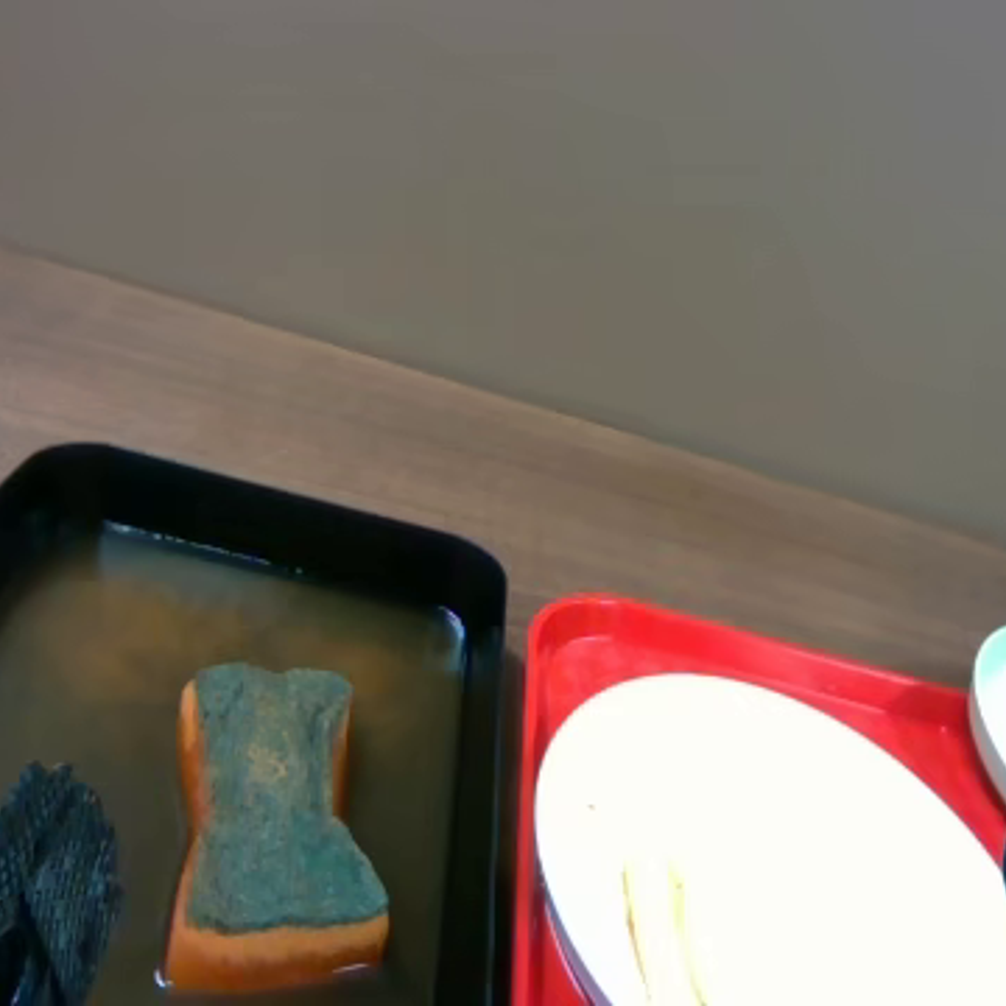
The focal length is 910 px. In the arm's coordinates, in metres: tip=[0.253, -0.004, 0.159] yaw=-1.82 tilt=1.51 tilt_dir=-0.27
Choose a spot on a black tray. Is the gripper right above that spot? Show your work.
Black tray: pixel (129, 571)
Going straight down, the gripper lands: below the image
Error right in the image ~ -0.120 m
Error up in the image ~ 0.227 m
Image right, in the arm's axes = (cos(yaw), sin(yaw)) = (cos(-1.82), sin(-1.82)) = (-0.247, -0.969)
Image up, in the arm's axes = (-sin(yaw), cos(yaw)) = (0.969, -0.247)
Move = error right * image right + error up * image up = -0.120 * (-0.247, -0.969) + 0.227 * (0.969, -0.247) = (0.250, 0.060) m
Target = tip + move = (0.253, -0.004) + (0.250, 0.060) = (0.503, 0.056) m
Length of the move = sqrt(0.250**2 + 0.060**2) = 0.257 m
Lined up (within 0.02 m)? 0.257 >= 0.02, so no
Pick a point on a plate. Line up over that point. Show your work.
Plate: pixel (713, 786)
Going straight down, the gripper lands: below the image
Error right in the image ~ 0.121 m
Error up in the image ~ 0.190 m
Image right, in the arm's axes = (cos(yaw), sin(yaw)) = (cos(-1.82), sin(-1.82)) = (-0.247, -0.969)
Image up, in the arm's axes = (-sin(yaw), cos(yaw)) = (0.969, -0.247)
Move = error right * image right + error up * image up = 0.121 * (-0.247, -0.969) + 0.190 * (0.969, -0.247) = (0.154, -0.164) m
Target = tip + move = (0.253, -0.004) + (0.154, -0.164) = (0.407, -0.168) m
Length of the move = sqrt(0.154**2 + (-0.164)**2) = 0.225 m
Lined up to begin with (within 0.02 m)? 0.225 >= 0.02, so no
